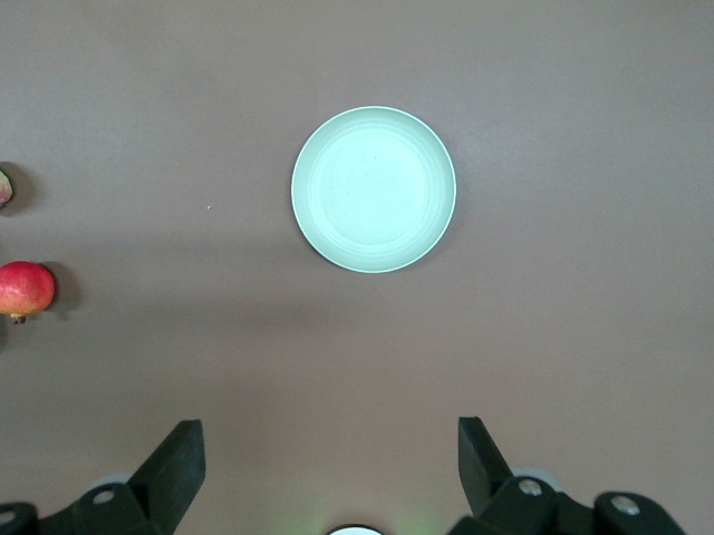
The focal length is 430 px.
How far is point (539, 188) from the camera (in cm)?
60.0
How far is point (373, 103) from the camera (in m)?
0.59
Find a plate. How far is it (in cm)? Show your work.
Pixel: (373, 175)
Edges: (373, 106), (373, 272)
Span in pixels = 272 - 106 = 166 px
Physical span: about 22.7 cm
Distance = focal length * physical span / span in pixels = 430 * 22.7 / 166 = 58.8 cm
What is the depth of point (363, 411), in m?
0.66
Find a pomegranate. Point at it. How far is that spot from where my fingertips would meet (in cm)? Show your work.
Where the fingertips would meet: pixel (331, 426), depth: about 16.4 cm
Pomegranate: pixel (26, 281), depth: about 59.0 cm
Forward = object depth - fingertip depth = 59.0 - 16.4 = 42.6 cm
Right of the fingertips: about -44.9 cm
Down from the fingertips: about -4.3 cm
Distance = sqrt(forward^2 + right^2 + down^2) = sqrt(42.6^2 + (-44.9)^2 + (-4.3)^2) = 62.0 cm
